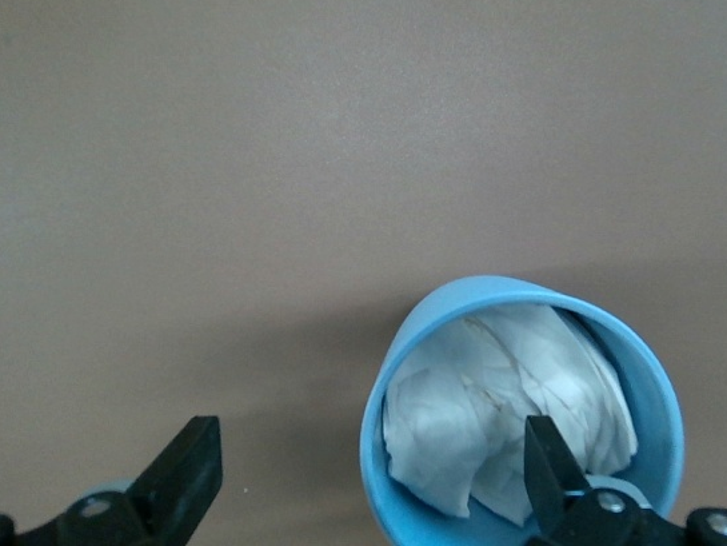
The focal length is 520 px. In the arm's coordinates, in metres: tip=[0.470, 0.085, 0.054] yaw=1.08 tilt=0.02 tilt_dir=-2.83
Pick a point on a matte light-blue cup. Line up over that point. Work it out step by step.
Matte light-blue cup: at (407, 519)
Spot straight below the gripper: (374, 427)
Error right in the image ≈ 0.011 m
Error up in the image ≈ -0.014 m
Image right, in the arm's axes = (cos(yaw), sin(yaw)) = (cos(1.08), sin(1.08)) = (0.471, 0.882)
Image up, in the arm's axes = (-sin(yaw), cos(yaw)) = (-0.882, 0.471)
Move = error right × image right + error up × image up = 0.011 × (0.471, 0.882) + (-0.014) × (-0.882, 0.471) = (0.018, 0.003) m
Target = tip + move = (0.470, 0.085) + (0.018, 0.003) = (0.488, 0.088) m
Length of the move = √(0.018² + 0.003²) = 0.018 m
Lined up already (within 0.02 m)? 0.018 < 0.02, so yes
